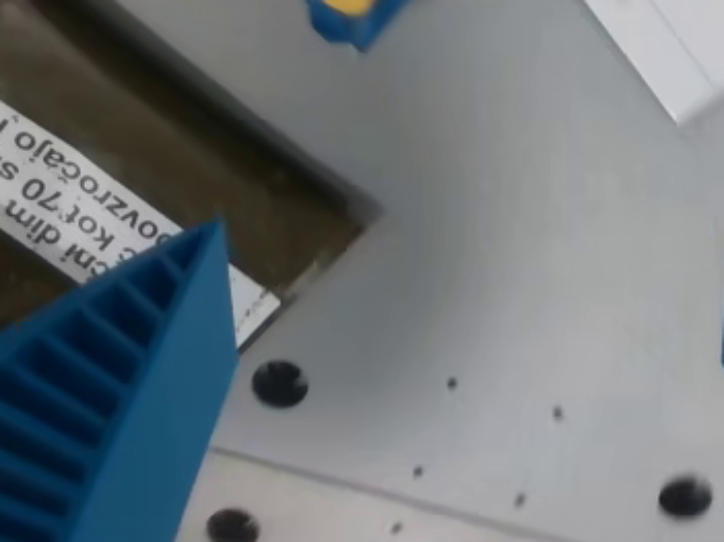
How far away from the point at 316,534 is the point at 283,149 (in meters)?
0.140

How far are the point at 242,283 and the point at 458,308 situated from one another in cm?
6.7

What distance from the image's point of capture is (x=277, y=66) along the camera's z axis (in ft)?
1.173

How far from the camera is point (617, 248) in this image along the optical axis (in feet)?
1.226

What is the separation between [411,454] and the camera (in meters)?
0.414

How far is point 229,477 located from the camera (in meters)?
0.423

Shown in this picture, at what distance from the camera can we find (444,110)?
35.9cm

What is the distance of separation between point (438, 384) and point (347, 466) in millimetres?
44

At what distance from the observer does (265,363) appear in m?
0.403

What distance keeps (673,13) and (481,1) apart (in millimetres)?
54

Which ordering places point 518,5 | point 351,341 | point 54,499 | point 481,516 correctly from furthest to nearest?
point 481,516 → point 351,341 → point 518,5 → point 54,499

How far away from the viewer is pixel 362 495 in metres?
0.423

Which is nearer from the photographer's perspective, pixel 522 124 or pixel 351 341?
pixel 522 124

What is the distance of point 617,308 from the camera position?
0.383 metres

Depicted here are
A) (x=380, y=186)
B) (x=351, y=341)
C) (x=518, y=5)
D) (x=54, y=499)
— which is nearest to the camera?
(x=54, y=499)

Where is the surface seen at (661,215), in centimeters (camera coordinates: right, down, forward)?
(9.0, -1.7, 36.7)

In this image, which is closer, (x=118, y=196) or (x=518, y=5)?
(x=518, y=5)

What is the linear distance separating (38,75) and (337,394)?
13.4 cm

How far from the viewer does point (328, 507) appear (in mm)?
426

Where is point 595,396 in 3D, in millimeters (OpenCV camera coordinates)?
(75, 41, 398)

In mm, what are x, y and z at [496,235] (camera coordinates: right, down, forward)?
(40, -11, 375)

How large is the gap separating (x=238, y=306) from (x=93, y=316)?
0.855 feet
